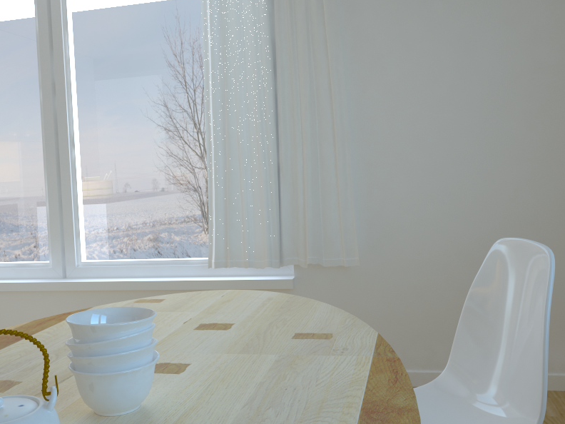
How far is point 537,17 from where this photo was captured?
2945 mm

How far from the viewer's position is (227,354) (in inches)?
53.9

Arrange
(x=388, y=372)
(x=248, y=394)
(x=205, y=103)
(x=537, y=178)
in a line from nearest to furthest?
1. (x=248, y=394)
2. (x=388, y=372)
3. (x=537, y=178)
4. (x=205, y=103)

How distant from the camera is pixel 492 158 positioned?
3.04 metres

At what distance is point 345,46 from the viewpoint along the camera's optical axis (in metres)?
3.14

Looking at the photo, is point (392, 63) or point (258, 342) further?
point (392, 63)

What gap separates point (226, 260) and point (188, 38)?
1227 mm

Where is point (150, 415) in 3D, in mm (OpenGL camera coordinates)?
(-217, -332, -1049)

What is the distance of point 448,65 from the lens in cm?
304

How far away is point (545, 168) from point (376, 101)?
0.85 m

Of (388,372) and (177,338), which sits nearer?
(388,372)

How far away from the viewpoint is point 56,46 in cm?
353

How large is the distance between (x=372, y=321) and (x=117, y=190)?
158 centimetres

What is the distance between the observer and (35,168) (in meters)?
3.66

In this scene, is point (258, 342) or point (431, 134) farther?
point (431, 134)

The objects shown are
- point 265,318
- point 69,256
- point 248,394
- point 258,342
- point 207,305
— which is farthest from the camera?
point 69,256

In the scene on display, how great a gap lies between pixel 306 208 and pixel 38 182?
1651 millimetres

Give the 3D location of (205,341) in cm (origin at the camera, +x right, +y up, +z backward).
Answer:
(-18, -30, -148)

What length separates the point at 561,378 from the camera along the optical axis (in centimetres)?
305

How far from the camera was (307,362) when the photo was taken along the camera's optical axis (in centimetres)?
129

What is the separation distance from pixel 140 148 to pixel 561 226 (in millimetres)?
2199

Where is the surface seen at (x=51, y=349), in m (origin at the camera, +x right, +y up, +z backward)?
(-0.54, -0.32, -1.47)

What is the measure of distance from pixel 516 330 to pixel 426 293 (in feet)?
5.03
